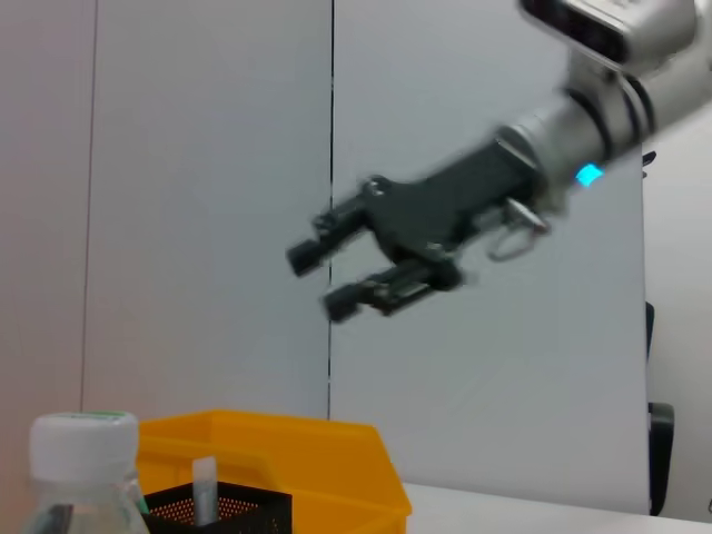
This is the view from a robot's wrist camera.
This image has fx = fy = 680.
* **distant one of the surface at <102, 319>, the surface at <445, 50>:** the surface at <445, 50>
* **the surface at <187, 307> depth (from camera):** 71 cm
* **farthest of the surface at <109, 411> and the surface at <282, 245>:** the surface at <282, 245>
* **farther from viewpoint the surface at <694, 495> vs the surface at <196, 131>:** the surface at <694, 495>
* **estimated 3D distance, the surface at <694, 495> to the surface at <445, 50>:** 194 cm
